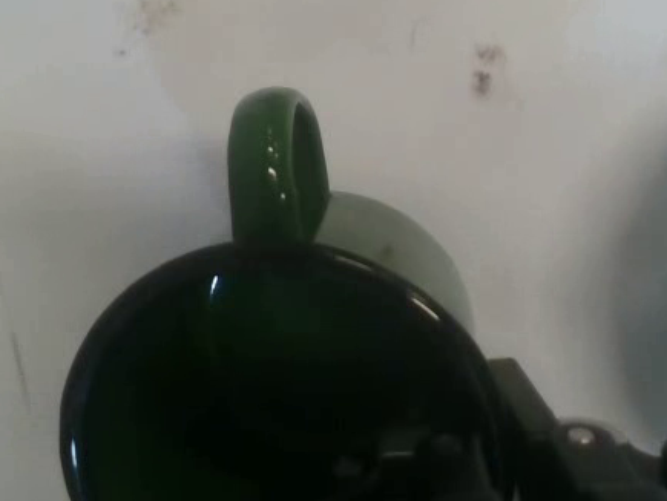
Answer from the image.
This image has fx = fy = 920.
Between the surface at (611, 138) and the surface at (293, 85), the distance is 3.8 inches.
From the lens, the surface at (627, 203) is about 11.1 inches away.
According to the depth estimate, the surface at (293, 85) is 11.5 inches from the camera.
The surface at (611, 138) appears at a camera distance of 11.0 inches.
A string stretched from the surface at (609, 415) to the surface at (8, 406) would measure 8.0 inches.
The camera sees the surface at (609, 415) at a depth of 11.5 inches.
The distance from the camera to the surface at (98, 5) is 11.7 inches.
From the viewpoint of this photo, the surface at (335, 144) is 11.5 inches away.
